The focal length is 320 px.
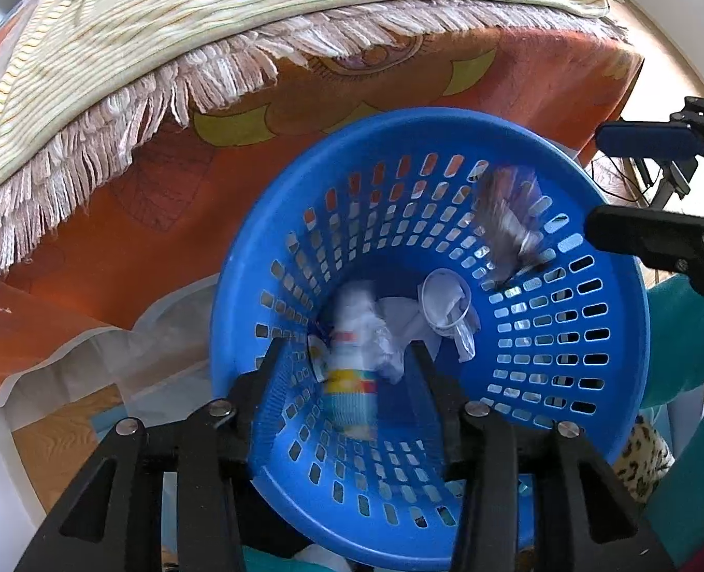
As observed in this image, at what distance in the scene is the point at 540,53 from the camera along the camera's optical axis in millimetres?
142

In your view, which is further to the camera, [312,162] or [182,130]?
[312,162]

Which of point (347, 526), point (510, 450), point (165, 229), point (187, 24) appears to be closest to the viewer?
point (510, 450)

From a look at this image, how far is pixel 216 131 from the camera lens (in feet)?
0.354

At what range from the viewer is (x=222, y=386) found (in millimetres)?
122

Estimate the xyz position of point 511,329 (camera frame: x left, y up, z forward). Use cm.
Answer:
(-16.3, -4.6, 29.9)

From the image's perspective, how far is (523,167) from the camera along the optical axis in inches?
6.86

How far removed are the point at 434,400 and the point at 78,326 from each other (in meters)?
0.273

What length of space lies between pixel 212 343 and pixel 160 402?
34.1 cm

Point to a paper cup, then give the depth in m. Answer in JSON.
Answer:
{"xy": [446, 305], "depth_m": 0.344}

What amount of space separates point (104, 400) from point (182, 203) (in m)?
0.415

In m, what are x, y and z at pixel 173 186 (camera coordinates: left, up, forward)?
(0.080, 0.044, 0.122)

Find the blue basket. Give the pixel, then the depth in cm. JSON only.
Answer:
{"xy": [573, 355], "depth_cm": 20.3}

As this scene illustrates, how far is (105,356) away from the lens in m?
0.355

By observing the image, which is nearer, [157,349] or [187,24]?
[187,24]

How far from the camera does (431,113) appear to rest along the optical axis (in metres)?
0.152

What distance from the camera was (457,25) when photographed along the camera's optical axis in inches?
4.34

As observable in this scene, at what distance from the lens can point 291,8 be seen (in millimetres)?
97

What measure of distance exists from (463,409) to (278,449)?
106 millimetres
